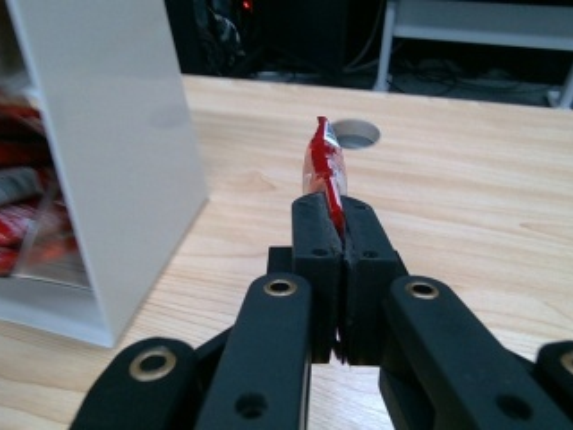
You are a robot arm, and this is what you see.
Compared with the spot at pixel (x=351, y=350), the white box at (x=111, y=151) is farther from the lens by 10.0 cm.
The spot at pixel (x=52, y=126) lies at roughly 14.8 cm from the camera.
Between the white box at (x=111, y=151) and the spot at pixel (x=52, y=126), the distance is 3.6 cm.
